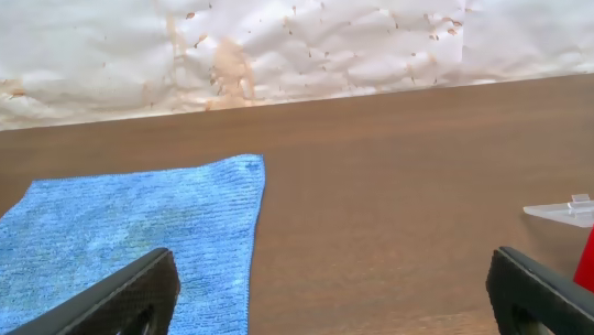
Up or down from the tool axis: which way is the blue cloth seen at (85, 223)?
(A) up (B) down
(B)
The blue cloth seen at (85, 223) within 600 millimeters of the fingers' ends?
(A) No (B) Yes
(B)
